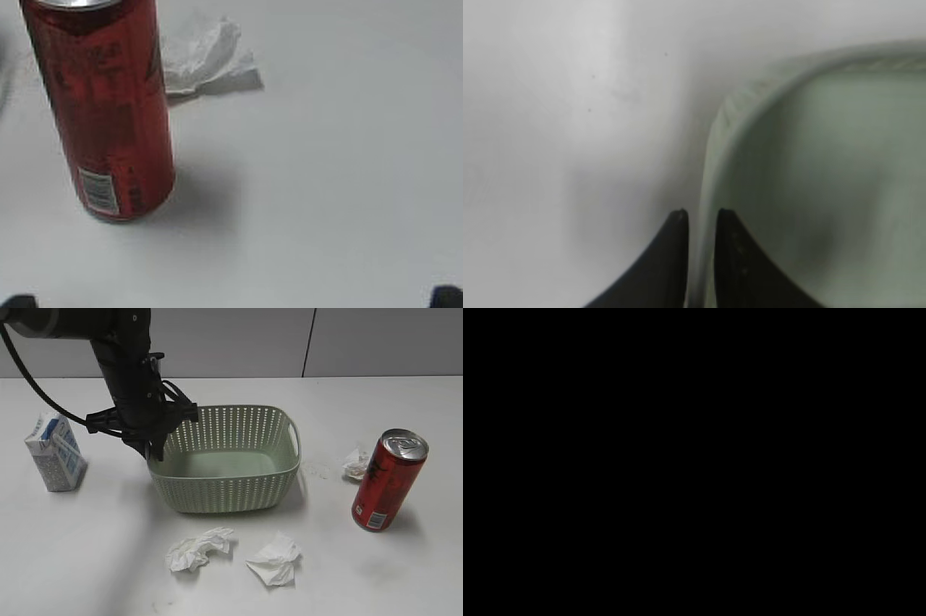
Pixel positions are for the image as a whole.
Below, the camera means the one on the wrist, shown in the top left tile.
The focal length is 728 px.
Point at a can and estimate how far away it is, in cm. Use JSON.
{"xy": [100, 78], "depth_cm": 31.5}
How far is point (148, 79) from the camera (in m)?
0.333
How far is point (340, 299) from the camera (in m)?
0.366
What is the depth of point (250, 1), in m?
0.510
